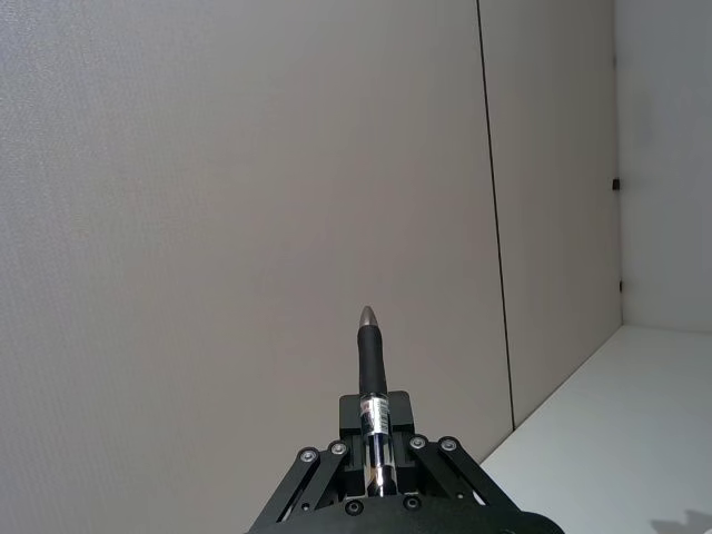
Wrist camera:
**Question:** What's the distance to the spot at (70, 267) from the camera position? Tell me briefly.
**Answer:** Its depth is about 0.208 m.

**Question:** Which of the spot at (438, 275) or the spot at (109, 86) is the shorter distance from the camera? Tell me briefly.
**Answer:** The spot at (109, 86), I think.

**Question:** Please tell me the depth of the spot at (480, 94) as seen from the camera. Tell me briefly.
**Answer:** Depth: 0.451 m.

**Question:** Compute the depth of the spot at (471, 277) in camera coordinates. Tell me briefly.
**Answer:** 0.449 m or so.

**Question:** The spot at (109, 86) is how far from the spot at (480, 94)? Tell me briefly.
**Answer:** My estimate is 0.353 m.

